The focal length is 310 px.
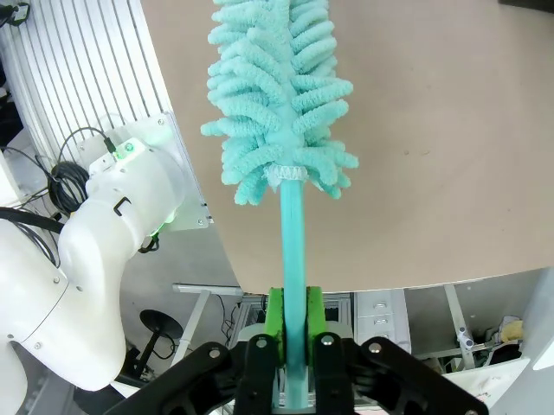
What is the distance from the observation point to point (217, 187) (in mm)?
401

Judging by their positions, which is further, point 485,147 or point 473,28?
point 485,147

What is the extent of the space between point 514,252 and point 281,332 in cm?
45.0

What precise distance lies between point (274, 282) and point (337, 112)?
0.395 m

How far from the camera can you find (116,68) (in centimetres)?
46.0

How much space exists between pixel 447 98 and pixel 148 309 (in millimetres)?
2404

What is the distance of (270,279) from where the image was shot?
48.3cm

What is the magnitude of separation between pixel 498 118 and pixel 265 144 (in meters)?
0.317

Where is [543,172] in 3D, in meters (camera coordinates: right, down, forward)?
(0.355, -0.056, 0.302)

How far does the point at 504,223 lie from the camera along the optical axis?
1.167 feet

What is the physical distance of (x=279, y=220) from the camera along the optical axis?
415mm

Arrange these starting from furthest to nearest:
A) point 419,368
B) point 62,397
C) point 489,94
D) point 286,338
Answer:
point 62,397 > point 489,94 > point 286,338 > point 419,368

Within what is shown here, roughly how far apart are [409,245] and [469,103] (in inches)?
8.19

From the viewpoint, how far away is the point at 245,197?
0.134m

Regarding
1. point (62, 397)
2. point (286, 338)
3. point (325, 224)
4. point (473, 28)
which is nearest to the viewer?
point (286, 338)

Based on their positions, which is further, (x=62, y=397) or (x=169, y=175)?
(x=62, y=397)

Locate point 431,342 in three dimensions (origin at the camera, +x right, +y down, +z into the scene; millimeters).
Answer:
(1059, 873, 1816)

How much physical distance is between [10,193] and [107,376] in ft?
1.753

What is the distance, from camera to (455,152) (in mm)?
319

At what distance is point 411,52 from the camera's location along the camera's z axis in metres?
0.268

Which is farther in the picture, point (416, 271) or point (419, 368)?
point (416, 271)

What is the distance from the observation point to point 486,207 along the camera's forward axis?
0.348 metres

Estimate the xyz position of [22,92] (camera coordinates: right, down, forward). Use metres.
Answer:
(-0.579, -0.278, 0.502)
